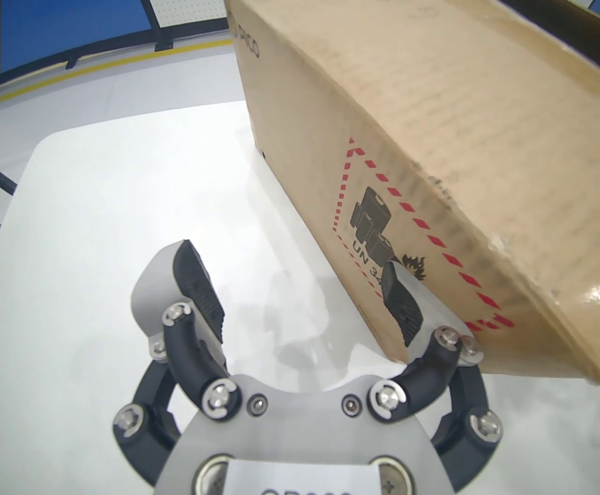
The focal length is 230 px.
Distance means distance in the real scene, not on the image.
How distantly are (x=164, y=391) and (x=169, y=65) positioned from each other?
6.963 feet

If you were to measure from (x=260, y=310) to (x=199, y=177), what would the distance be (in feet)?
0.615

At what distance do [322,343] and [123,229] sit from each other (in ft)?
0.833

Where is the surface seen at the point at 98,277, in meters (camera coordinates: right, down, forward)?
(-0.218, 0.031, 0.225)

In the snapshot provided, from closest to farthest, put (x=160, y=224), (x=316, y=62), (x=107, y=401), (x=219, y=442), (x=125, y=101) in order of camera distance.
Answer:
(x=219, y=442) < (x=316, y=62) < (x=107, y=401) < (x=160, y=224) < (x=125, y=101)

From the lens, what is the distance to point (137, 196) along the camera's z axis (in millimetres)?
268

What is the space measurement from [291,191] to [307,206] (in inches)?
1.41

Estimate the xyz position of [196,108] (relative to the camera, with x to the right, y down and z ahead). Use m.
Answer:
(-0.170, -0.217, 0.337)

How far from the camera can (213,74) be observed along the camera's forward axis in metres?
1.437

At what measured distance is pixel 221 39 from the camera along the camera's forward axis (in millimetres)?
1641

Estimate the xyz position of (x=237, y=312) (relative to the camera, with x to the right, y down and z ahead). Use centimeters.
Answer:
(-6.4, 6.1, 21.2)

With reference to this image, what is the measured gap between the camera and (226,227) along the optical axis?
25.1 centimetres

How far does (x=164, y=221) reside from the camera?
9.99 inches

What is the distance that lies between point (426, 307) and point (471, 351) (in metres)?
0.021

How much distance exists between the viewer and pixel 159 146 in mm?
303

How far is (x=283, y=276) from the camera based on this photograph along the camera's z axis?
0.227m

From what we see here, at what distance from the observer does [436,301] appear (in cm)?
9.0

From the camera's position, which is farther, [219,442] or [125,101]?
[125,101]

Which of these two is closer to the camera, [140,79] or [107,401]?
[107,401]

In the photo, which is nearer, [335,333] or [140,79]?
[335,333]

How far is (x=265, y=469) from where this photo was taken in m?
0.046

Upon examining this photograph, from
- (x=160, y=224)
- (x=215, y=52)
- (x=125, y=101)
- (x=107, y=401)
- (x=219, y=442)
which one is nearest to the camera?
(x=219, y=442)

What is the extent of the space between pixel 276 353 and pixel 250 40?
247 mm
